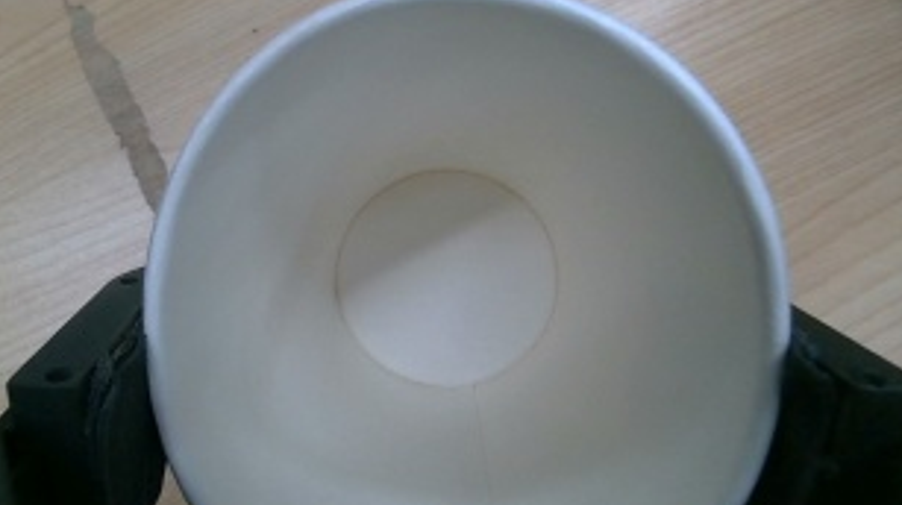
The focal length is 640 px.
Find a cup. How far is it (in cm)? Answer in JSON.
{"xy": [471, 336], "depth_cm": 14.1}
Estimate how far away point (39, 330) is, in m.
0.166
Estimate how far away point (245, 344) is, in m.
0.098
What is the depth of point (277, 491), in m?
0.089
